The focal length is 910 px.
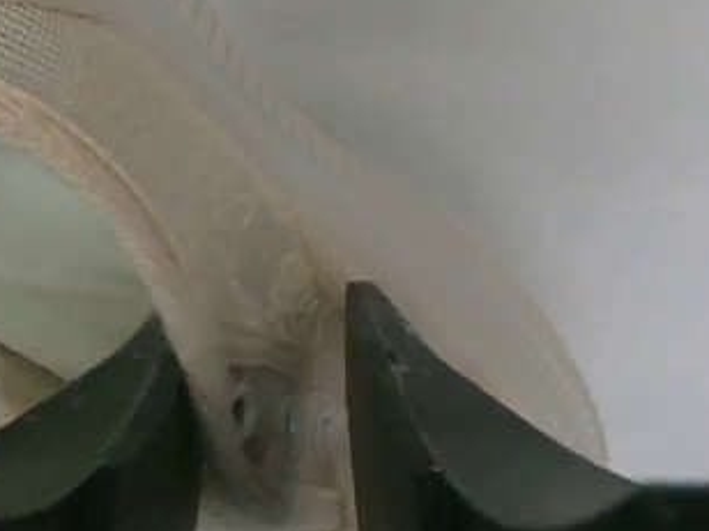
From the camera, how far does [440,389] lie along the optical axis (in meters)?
0.100

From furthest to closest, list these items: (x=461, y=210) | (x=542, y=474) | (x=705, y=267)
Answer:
1. (x=705, y=267)
2. (x=461, y=210)
3. (x=542, y=474)

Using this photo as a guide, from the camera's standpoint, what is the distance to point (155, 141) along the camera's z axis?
0.112m

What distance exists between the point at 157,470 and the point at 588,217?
24.2cm

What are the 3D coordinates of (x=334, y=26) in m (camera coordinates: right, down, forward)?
(-0.006, -0.072, 0.268)

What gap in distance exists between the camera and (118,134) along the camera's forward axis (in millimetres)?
108

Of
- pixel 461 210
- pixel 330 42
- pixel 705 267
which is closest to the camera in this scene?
pixel 330 42

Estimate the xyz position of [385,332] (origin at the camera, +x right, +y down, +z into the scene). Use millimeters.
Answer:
(4, 8, 118)

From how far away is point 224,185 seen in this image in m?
0.121

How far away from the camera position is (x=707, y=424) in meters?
0.324

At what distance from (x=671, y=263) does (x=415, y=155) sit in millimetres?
96

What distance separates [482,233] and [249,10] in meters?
0.101

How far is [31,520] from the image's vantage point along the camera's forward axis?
0.040 metres

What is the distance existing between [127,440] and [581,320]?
241 millimetres

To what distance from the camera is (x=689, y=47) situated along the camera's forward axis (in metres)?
0.291

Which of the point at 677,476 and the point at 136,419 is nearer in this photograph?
the point at 136,419

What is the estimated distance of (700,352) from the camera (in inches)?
12.47

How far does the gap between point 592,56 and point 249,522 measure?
208mm

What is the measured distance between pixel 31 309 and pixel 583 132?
199 mm

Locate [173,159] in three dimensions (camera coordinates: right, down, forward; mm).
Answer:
(-23, -14, 114)

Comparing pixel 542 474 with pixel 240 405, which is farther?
pixel 240 405

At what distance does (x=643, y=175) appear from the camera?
29.8 centimetres

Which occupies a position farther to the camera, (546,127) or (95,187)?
(546,127)
